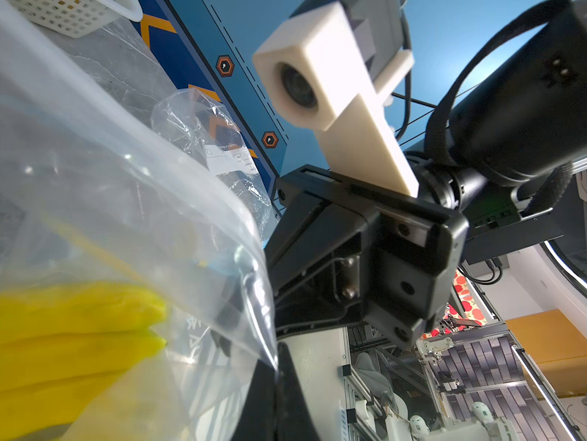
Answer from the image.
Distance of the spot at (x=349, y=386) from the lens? 0.769 metres
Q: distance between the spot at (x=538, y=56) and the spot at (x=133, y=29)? 0.654 metres
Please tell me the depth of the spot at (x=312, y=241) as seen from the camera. 0.125 metres
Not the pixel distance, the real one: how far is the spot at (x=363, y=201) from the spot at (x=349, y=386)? 0.807 metres
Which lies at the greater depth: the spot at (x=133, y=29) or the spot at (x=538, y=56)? the spot at (x=133, y=29)
